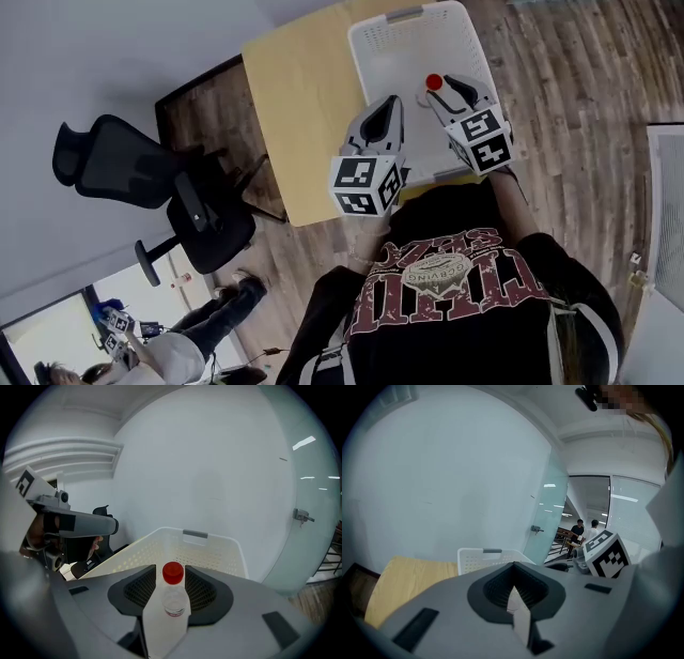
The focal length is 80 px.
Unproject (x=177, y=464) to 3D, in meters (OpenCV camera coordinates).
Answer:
(0.073, -0.575, 0.662)

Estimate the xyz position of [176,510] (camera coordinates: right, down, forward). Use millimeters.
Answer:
(69, -159, 836)

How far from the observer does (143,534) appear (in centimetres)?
129.5

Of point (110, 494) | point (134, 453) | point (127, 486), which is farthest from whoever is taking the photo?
point (110, 494)

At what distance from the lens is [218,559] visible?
230 millimetres

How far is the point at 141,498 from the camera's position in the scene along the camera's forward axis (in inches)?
41.57

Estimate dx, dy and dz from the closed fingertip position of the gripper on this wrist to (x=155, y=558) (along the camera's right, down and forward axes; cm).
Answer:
(-4.3, 6.8, 17.8)

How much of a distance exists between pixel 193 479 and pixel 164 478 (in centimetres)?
30.3

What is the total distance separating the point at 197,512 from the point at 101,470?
1.816 m

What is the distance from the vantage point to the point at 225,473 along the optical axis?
493 mm

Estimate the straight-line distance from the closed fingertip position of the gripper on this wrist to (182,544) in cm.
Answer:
19.1

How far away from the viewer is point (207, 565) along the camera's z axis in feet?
0.834

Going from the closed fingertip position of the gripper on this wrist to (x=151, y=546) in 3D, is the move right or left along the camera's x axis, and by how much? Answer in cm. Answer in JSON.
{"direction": "left", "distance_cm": 5.3}

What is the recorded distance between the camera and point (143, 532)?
50.23 inches

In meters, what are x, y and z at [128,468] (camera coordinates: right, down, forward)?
(-0.630, -0.859, 1.010)

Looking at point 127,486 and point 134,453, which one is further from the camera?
point 127,486

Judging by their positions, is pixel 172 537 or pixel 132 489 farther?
pixel 132 489

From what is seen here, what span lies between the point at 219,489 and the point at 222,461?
228 mm

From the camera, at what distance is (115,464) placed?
1.146m

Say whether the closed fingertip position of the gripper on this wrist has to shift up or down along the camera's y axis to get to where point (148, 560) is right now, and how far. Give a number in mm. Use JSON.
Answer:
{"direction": "down", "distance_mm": 65}

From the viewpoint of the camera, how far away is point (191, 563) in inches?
11.25

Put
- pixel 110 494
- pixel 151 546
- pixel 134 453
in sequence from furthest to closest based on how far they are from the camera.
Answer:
pixel 110 494 > pixel 134 453 > pixel 151 546

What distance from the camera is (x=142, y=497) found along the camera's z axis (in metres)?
1.037

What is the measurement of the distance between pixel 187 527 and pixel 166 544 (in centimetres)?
54.8

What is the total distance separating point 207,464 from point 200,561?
0.712 m

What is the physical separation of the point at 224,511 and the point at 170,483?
1.875 ft

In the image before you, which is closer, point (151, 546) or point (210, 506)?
point (151, 546)
